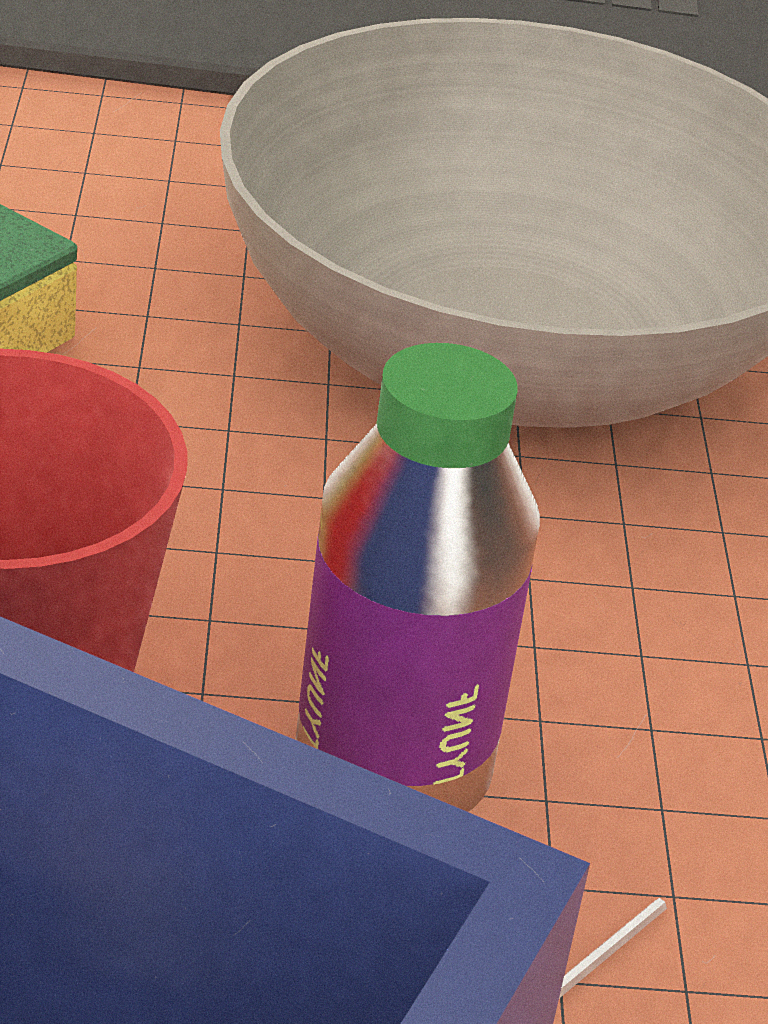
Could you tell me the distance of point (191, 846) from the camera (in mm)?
401

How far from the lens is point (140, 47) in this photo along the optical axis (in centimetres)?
83.6

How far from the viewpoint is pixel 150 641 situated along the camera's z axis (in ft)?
1.941

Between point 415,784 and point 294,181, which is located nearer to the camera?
point 415,784

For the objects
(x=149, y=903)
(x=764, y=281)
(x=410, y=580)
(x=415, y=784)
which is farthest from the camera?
(x=764, y=281)

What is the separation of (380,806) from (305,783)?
0.014 m

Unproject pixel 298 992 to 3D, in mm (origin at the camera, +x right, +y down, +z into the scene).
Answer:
(-15, 87, 409)

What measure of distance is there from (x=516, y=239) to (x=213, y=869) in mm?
401

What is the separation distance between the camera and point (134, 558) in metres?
0.501

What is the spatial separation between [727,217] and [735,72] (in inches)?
5.97

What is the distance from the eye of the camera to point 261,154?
2.342ft

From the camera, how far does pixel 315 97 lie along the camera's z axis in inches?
29.04

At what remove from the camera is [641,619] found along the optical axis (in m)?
0.620

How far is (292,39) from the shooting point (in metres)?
0.855

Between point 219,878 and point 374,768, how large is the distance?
136 millimetres

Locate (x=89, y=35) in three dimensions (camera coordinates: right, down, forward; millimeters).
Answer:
(-110, -177, 839)

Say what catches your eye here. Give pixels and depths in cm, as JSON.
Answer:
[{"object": "bottle", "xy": [422, 579], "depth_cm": 49.9}]

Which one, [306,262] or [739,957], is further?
[306,262]
